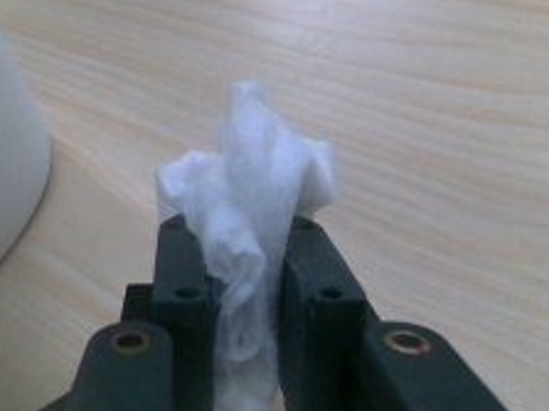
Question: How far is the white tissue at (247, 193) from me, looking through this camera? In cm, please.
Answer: About 9.5 cm

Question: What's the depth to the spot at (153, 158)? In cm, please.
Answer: About 19.4 cm

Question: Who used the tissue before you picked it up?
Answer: I can't tell from the photo who used it, or whether anyone did.

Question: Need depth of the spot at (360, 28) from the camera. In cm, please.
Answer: About 22.8 cm

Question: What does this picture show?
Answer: It shows a crumpled white tissue pinched between my black gripper fingers over a light wood-grain surface.

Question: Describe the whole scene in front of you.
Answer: My dark gripper jaws are holding a crumpled white tissue above a light wood-grain surface. Part of a smooth, pale rounded object is visible at the left edge.

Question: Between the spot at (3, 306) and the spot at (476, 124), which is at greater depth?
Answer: The spot at (476, 124)

